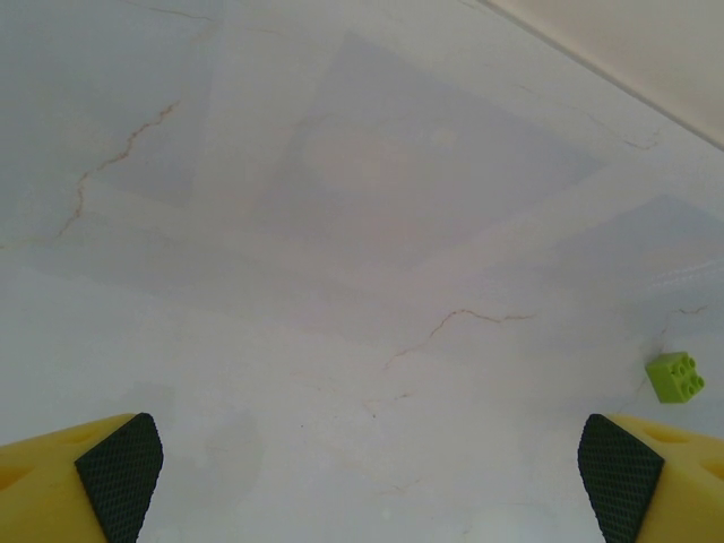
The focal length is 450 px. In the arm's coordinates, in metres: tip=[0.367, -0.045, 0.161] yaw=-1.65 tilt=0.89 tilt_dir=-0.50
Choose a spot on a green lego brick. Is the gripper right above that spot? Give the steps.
Green lego brick: pixel (677, 384)
Going straight down, the gripper lands at: (237, 432)
Offset right in the picture ≈ 0.333 m
Offset up in the picture ≈ 0.030 m
Picture right, in the arm's axes = (cos(yaw), sin(yaw)) = (cos(-1.65), sin(-1.65)) = (-0.079, -0.997)
Picture up, in the arm's axes = (-sin(yaw), cos(yaw)) = (0.997, -0.079)
Move = offset right × picture right + offset up × picture up = 0.333 × (-0.079, -0.997) + 0.030 × (0.997, -0.079) = (0.004, -0.334) m
New position = tip + move = (0.367, -0.045) + (0.004, -0.334) = (0.371, -0.379) m
Distance to move = √(0.004² + (-0.334)²) = 0.334 m
Lined up (within 0.02 m)? 0.334 ≥ 0.02, so no
